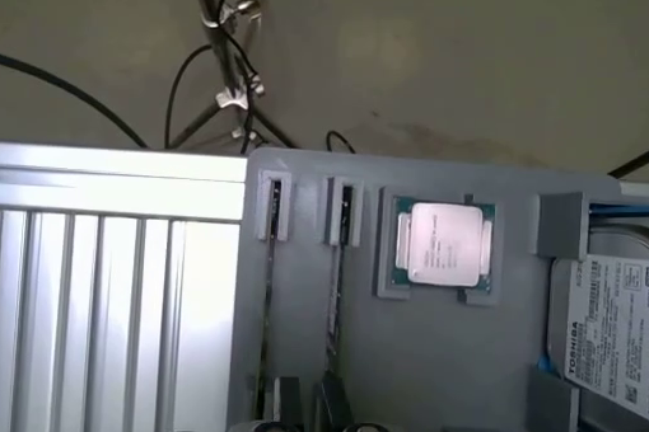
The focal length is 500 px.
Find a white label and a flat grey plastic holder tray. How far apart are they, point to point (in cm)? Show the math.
White label: at (628, 328), depth ~ 20.7 cm
Flat grey plastic holder tray: at (437, 376), depth ~ 26.9 cm
Difference across the image ~ 7.2 cm
Depth difference = 26.9 - 20.7 = 6.2 cm
Total distance = sqrt(difference across the image**2 + depth difference**2) = sqrt(7.2**2 + 6.2**2) = 9.5 cm
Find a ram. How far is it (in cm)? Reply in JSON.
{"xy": [332, 306], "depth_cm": 26.4}
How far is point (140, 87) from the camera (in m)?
1.138
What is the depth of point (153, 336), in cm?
27.9
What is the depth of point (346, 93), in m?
1.146
